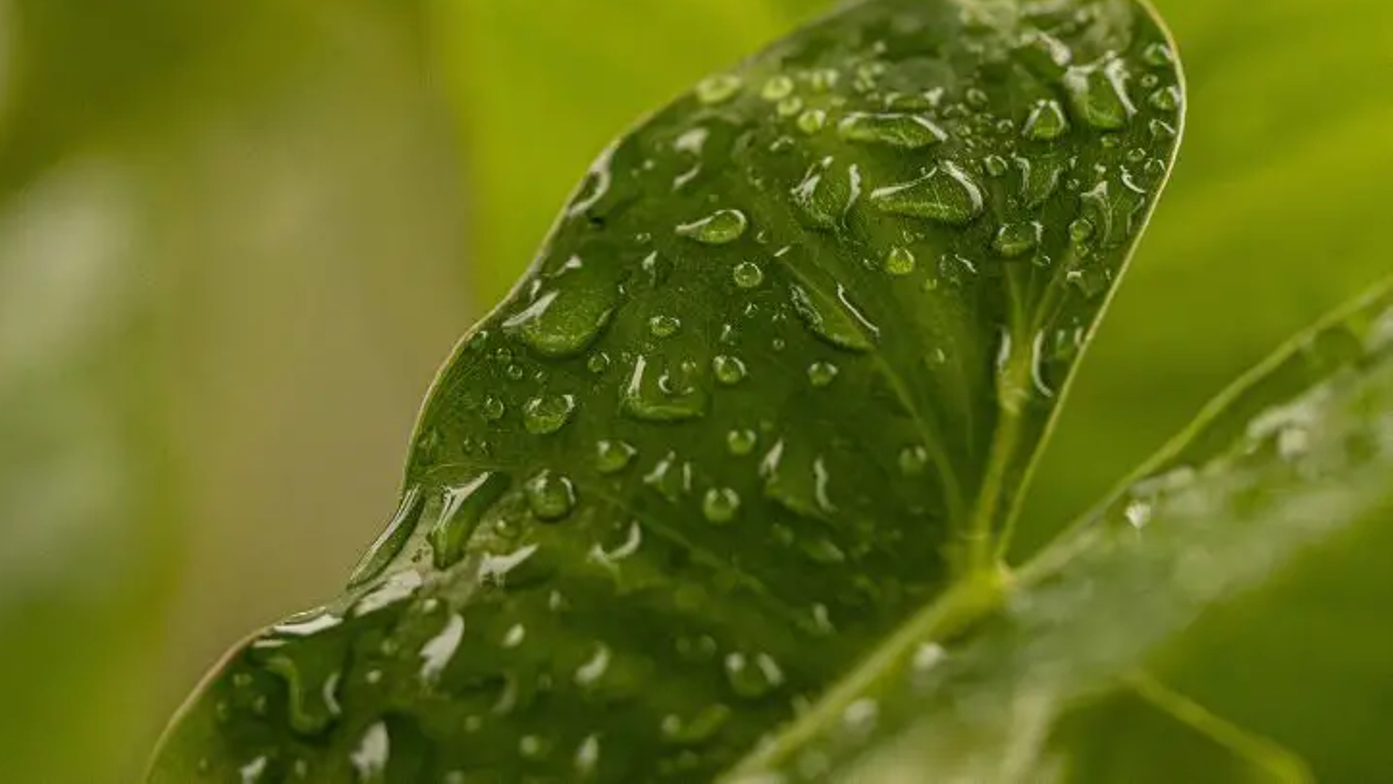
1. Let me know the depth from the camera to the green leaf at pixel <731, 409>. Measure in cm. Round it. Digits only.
16
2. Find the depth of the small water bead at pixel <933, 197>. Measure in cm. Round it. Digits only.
16
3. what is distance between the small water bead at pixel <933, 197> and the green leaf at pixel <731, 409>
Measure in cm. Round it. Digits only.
2
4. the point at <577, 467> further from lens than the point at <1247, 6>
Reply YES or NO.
NO
